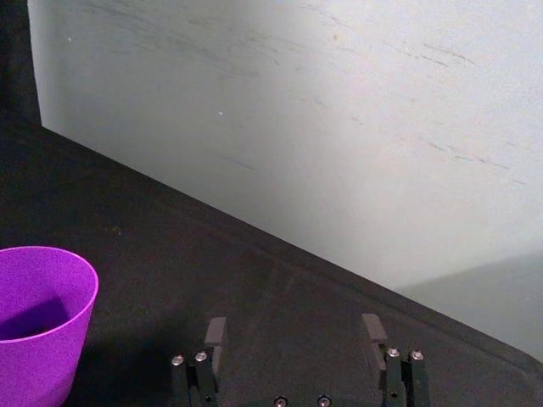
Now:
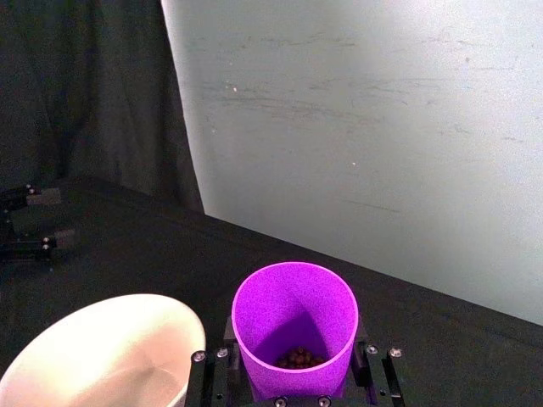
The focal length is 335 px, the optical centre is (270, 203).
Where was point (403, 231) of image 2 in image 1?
[255, 188]
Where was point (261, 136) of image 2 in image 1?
[128, 61]
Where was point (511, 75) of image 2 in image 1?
[365, 61]
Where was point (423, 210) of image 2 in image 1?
[275, 172]
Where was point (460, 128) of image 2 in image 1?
[318, 100]
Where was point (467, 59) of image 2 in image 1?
[335, 37]
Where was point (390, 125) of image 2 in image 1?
[261, 81]
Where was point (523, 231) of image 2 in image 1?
[349, 202]
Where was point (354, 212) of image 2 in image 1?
[213, 163]
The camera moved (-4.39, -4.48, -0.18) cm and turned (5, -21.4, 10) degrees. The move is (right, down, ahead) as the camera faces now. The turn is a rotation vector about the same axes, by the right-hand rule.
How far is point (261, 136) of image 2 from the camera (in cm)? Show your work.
In image 1: (128, 61)
Lens distortion: small
Corrected for the turn = (128, 61) rotated by (-5, 21.4, -10) degrees = (245, 118)
Disparity in y = 118 - 136 = -18 px
Pixels from centre = 118 - 203 = -85 px
Depth = (focal length · move down - pixels from centre · move ahead) / disparity = (335 · (-4.48) - (-85) · (-0.18)) / (-18) = (-1500.8 - 15.3) / (-18) = -1516.1 / (-18) = 84.2 cm
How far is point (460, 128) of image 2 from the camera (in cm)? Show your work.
In image 1: (318, 100)
Lens distortion: small
Corrected for the turn = (318, 100) rotated by (-5, 21.4, -10) degrees = (437, 102)
Disparity in y = 102 - 128 = -26 px
Pixels from centre = 102 - 203 = -101 px
Depth = (focal length · move down - pixels from centre · move ahead) / disparity = (335 · (-4.48) - (-101) · (-0.18)) / (-26) = (-1500.8 - 18.18) / (-26) = -1518.98 / (-26) = 58.4 cm
